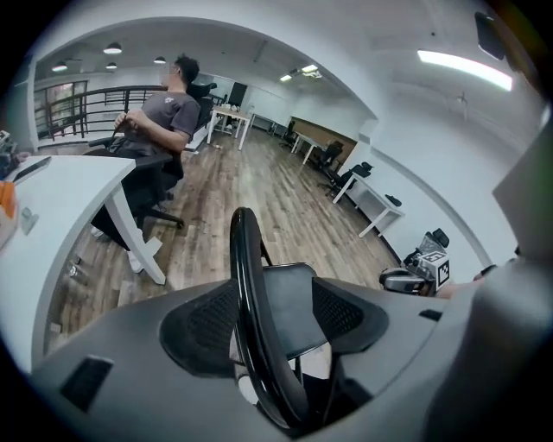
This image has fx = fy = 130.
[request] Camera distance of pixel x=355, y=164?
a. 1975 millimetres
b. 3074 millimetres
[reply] b
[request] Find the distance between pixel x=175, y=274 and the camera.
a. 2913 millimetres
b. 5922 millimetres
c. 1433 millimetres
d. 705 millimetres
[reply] d
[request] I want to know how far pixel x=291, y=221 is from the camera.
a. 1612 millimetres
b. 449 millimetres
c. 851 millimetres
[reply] a
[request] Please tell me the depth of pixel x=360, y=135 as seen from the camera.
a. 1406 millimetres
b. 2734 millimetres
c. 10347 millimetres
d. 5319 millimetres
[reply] b
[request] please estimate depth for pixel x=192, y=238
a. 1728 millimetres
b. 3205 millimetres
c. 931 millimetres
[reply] c
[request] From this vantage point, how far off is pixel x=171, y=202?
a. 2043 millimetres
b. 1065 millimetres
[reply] b
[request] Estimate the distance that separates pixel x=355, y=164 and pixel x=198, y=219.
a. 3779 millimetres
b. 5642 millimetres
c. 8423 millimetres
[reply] a
